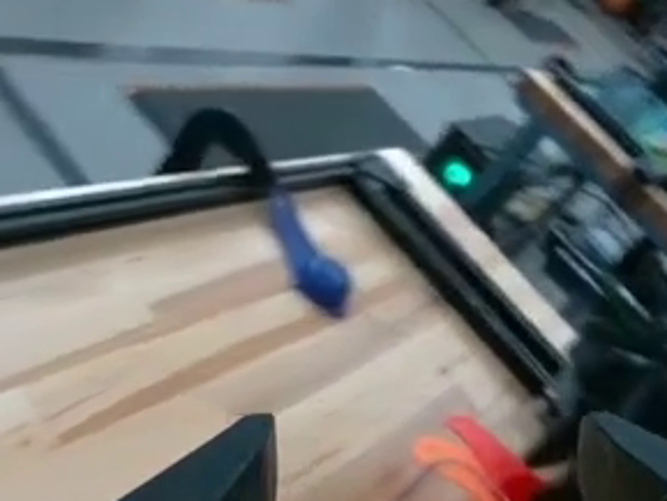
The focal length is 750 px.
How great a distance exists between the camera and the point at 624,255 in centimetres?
224.8

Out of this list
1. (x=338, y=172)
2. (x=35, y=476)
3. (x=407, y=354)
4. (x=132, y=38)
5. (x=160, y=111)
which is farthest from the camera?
(x=132, y=38)

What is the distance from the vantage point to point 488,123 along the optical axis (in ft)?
8.118

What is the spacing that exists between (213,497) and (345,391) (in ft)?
1.692

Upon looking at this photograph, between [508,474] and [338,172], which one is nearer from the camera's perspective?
[508,474]

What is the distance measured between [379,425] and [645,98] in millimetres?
1788

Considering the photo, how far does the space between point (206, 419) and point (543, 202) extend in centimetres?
209.0

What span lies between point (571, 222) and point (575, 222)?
0.051 feet

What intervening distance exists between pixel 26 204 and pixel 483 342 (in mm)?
449

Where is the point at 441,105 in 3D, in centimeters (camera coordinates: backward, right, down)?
(-391.6, 56.5, -74.2)

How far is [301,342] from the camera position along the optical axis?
596mm

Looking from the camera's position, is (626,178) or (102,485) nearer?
(102,485)

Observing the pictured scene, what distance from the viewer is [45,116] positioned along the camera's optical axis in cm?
207.0

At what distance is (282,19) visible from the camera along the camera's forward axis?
11.538 feet

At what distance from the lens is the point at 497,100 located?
4482 millimetres

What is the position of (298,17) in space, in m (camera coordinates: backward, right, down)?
(-3.650, -0.156, -1.091)

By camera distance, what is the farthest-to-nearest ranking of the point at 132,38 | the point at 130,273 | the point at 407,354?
the point at 132,38 > the point at 407,354 > the point at 130,273

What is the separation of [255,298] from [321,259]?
0.272ft

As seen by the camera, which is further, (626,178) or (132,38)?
(132,38)

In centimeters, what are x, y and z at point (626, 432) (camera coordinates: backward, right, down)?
(-9.3, 3.8, 2.3)

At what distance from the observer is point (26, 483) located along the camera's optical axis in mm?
390

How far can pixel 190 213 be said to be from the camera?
25.04 inches

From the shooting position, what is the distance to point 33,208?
519 millimetres
